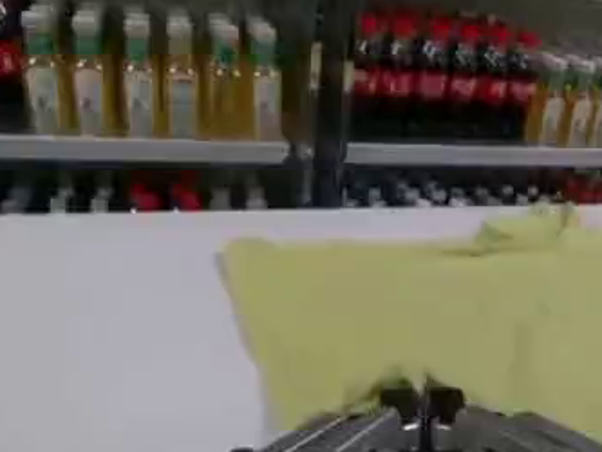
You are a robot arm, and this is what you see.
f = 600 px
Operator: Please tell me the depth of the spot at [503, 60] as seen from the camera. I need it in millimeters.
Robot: roughly 1210 mm
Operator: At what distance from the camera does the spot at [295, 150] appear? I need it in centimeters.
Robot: roughly 111.1 cm
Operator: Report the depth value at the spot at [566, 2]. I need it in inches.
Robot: roughly 60.1 in
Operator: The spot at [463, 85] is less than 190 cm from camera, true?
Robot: yes
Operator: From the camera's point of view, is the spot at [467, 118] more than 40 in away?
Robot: yes
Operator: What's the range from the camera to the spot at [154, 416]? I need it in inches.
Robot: roughly 13.8 in
